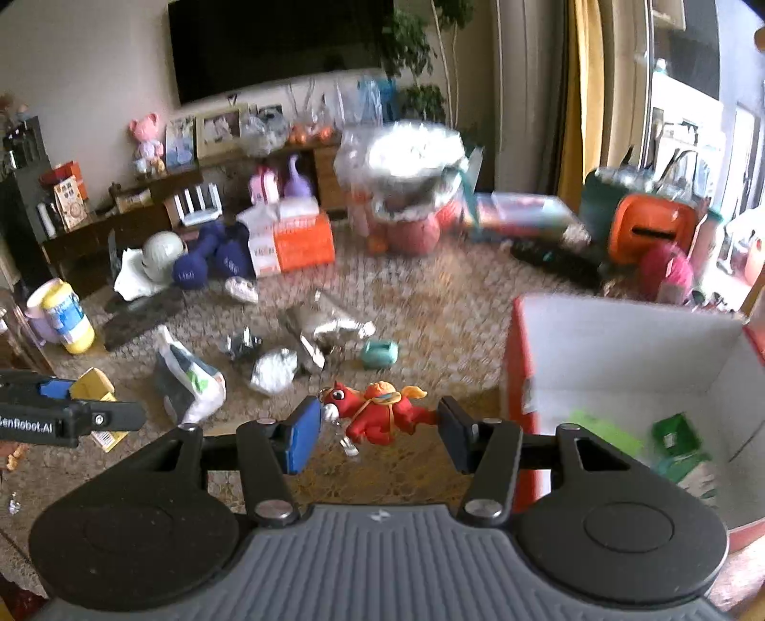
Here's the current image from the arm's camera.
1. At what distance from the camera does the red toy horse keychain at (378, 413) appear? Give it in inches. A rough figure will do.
5
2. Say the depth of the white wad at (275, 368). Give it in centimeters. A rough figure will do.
35
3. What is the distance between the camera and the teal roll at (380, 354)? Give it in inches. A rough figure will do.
14
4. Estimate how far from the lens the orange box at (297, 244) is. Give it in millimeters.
520
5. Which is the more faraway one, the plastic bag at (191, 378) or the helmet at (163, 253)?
helmet
